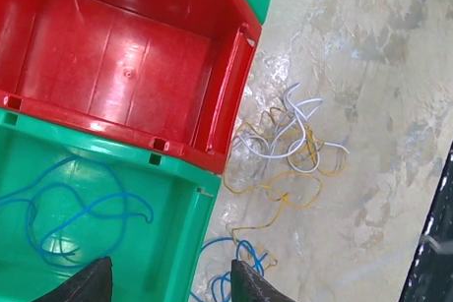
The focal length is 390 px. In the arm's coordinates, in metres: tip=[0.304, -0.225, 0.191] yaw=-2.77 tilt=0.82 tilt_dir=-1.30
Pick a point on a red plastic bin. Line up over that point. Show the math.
Red plastic bin: at (116, 60)
Where the gripper would land: (155, 227)
Gap right in the picture ≈ -0.032 m
Gap up in the picture ≈ 0.136 m
Picture right, in the arm's axes = (cos(yaw), sin(yaw)) = (cos(-2.77), sin(-2.77)) = (-0.932, -0.363)
Picture up, in the arm's axes = (-sin(yaw), cos(yaw)) = (0.363, -0.932)
Move = gap right * picture right + gap up * picture up = -0.032 * (-0.932, -0.363) + 0.136 * (0.363, -0.932) = (0.079, -0.115) m
Goal = tip + move = (0.304, -0.225) + (0.079, -0.115) = (0.383, -0.340) m
Distance to move = sqrt(0.079^2 + (-0.115)^2) = 0.140 m
Lined up to begin with (within 0.02 m)? 0.140 >= 0.02, so no
